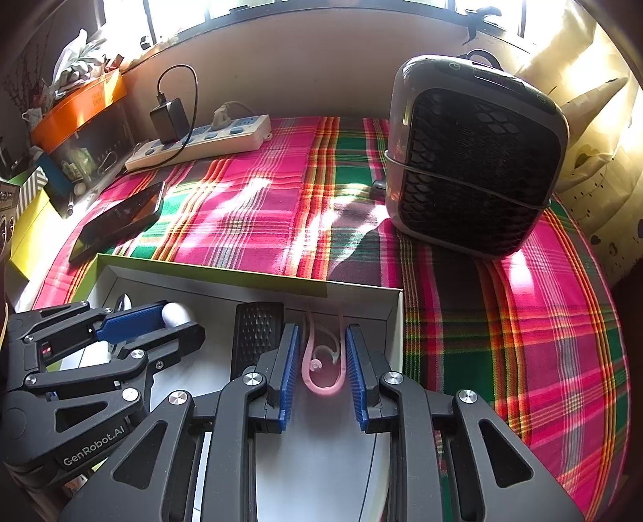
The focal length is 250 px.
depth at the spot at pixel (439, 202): 13.8cm.
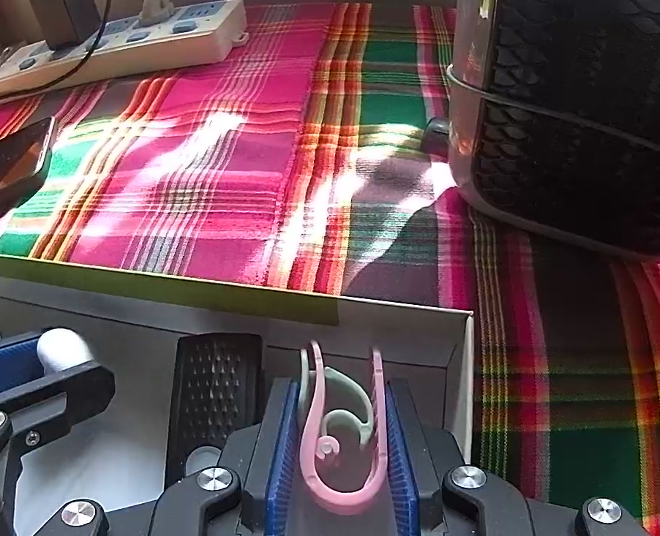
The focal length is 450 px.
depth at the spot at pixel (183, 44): 28.2cm.
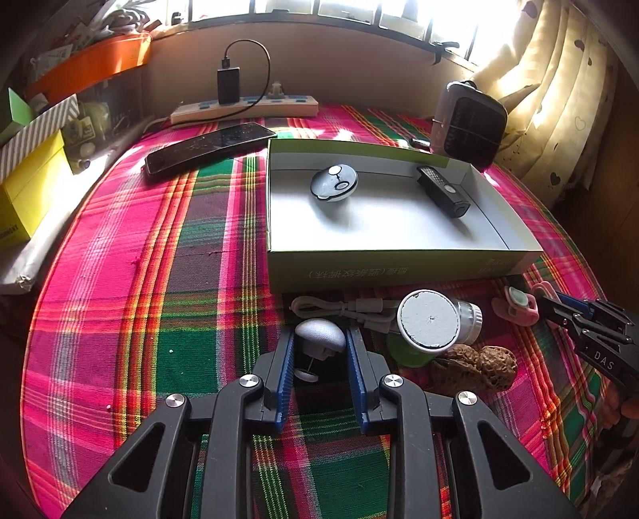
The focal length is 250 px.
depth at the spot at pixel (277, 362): 9.0cm.
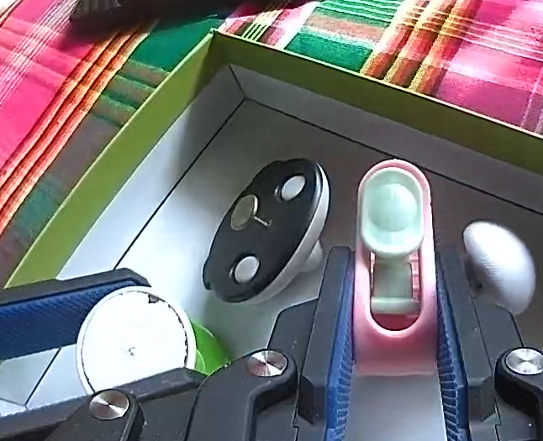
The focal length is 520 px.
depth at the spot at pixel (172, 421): 8.0cm.
